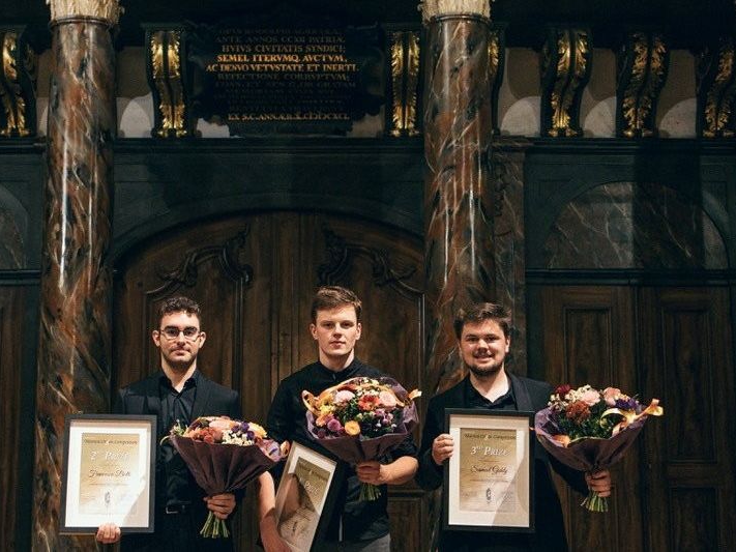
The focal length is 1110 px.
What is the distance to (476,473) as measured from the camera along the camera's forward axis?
4716mm

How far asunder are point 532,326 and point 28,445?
3792 millimetres

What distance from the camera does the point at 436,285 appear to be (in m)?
6.76

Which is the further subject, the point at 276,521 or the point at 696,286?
the point at 696,286

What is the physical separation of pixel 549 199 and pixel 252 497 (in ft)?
10.2

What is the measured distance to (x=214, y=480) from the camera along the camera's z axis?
184 inches

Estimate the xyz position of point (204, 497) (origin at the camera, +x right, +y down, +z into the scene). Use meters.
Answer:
(-0.71, 0.96, 4.82)

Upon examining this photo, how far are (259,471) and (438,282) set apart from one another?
2.35m

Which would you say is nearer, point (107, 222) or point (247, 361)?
point (107, 222)

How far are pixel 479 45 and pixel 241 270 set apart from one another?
256cm

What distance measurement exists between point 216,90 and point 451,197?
2.39 meters

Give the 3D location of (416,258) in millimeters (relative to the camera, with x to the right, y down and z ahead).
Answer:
(366, -133, 8395)

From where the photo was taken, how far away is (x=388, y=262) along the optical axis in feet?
27.4

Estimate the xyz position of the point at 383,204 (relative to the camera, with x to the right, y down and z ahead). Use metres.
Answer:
(0.12, -0.53, 8.33)

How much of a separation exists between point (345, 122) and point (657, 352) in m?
2.90

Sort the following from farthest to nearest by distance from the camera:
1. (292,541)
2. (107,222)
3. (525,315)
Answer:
(525,315) → (107,222) → (292,541)

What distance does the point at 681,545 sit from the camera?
812cm

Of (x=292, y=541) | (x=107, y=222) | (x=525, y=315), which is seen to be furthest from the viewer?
(x=525, y=315)

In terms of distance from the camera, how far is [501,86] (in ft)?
28.0

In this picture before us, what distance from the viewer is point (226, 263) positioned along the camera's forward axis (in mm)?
8327

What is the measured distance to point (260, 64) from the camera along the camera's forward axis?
27.0ft

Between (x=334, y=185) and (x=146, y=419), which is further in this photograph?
(x=334, y=185)

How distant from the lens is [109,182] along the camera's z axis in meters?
7.00
